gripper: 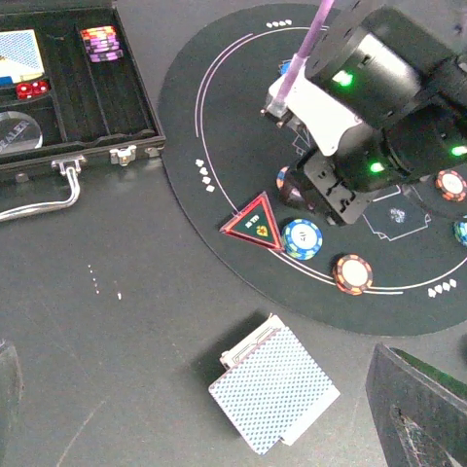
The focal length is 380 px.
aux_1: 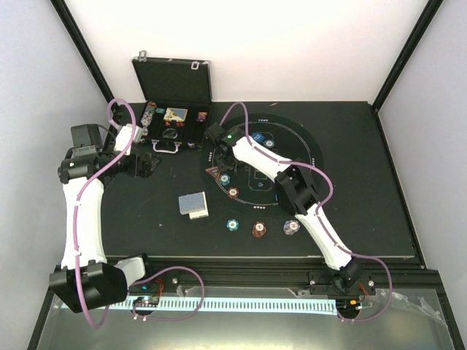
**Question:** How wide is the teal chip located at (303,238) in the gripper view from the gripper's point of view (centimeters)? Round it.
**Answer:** 4 centimeters

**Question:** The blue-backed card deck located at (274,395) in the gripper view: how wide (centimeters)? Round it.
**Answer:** 9 centimeters

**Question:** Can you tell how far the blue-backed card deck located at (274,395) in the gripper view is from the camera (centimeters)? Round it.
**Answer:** 32 centimeters

